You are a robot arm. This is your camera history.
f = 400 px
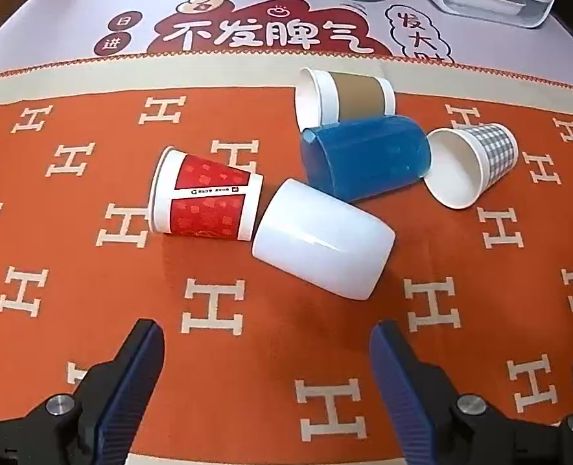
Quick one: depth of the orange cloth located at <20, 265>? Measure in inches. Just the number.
12.1
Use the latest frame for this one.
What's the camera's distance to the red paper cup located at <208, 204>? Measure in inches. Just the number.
11.3
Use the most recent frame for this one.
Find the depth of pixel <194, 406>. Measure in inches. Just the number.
10.3
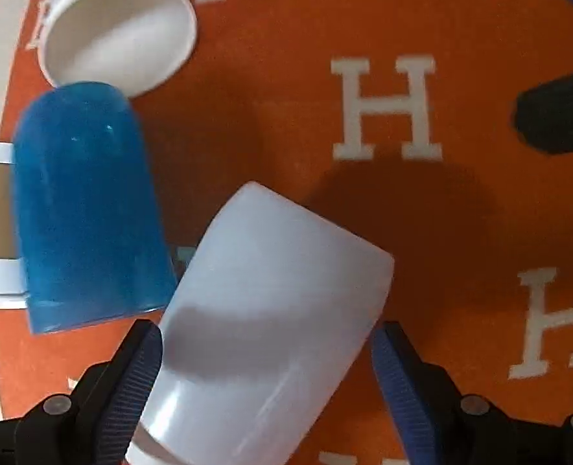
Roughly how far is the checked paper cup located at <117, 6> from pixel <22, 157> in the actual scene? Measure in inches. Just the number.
3.1
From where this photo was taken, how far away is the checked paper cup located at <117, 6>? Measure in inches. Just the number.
5.5
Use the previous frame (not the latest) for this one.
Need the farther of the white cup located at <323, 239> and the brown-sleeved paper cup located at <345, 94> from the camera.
brown-sleeved paper cup
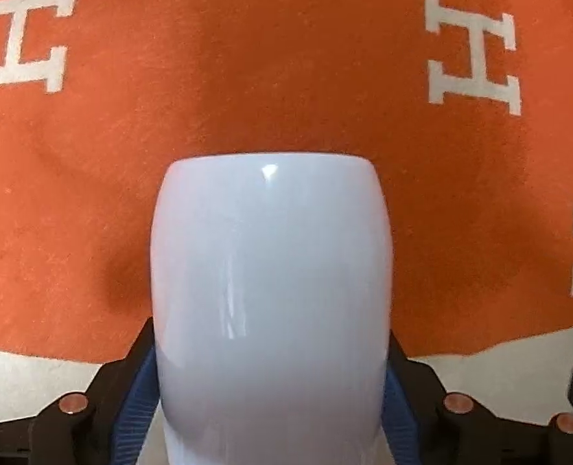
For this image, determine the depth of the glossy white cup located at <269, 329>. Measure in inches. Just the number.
3.2
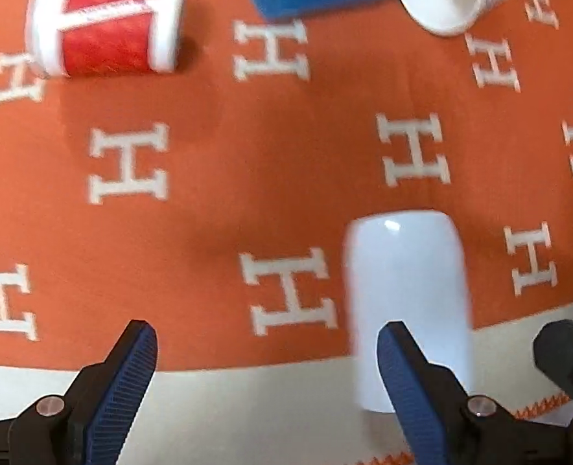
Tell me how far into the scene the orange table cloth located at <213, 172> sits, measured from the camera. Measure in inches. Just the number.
8.8
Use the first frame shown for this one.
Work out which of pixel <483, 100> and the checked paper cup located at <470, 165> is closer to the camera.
checked paper cup located at <470, 165>
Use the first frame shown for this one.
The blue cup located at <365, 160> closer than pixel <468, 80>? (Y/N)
Y
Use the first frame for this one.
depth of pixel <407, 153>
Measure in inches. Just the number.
13.0
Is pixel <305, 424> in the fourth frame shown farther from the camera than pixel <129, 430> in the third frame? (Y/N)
Y
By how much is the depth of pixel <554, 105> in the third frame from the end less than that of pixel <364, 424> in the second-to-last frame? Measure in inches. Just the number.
0.8
